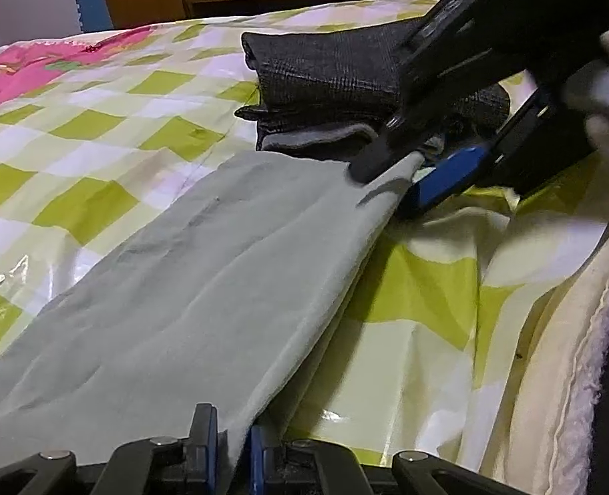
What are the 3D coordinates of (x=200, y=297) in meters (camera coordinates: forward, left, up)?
(0.204, 0.043, -0.021)

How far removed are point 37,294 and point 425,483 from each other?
23.2 cm

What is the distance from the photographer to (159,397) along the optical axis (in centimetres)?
16.4

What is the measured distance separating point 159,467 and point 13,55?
111.8 cm

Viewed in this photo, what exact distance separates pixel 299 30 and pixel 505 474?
0.589 m

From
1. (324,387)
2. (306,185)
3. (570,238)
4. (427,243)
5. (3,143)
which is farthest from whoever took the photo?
(3,143)

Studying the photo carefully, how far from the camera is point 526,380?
14.6cm

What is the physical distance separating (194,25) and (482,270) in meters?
0.691

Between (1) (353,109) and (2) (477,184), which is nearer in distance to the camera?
(2) (477,184)

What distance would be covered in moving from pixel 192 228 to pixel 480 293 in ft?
0.464

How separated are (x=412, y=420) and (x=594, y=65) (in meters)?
0.171

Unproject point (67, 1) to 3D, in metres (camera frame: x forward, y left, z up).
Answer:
(2.083, 1.135, 1.287)

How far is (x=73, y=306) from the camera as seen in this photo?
20.6 centimetres

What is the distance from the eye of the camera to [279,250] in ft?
0.725

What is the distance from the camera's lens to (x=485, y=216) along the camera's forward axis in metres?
0.253

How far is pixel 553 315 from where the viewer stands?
16.1 centimetres

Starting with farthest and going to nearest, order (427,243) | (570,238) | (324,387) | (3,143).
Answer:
(3,143) > (427,243) > (570,238) > (324,387)

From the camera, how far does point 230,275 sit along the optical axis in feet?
0.698

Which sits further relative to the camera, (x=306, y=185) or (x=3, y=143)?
(x=3, y=143)

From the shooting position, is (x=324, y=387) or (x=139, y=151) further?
(x=139, y=151)

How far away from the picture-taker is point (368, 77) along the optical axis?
0.333m

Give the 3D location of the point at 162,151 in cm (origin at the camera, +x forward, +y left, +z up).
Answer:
(35.8, 10.4, 7.4)

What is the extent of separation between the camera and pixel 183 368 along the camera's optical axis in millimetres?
173
